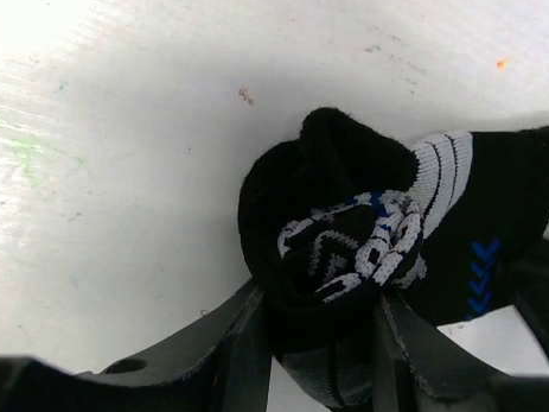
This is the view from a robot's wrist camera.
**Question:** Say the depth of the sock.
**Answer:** 13.7 cm

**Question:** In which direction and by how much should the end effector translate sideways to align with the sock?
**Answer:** 0.8 cm right

